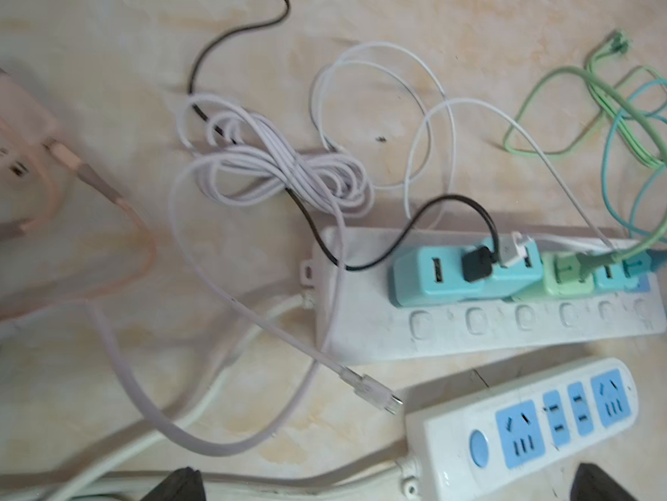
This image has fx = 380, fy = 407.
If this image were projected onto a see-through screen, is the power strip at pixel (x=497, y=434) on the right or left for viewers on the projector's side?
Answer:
right
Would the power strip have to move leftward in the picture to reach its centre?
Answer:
yes
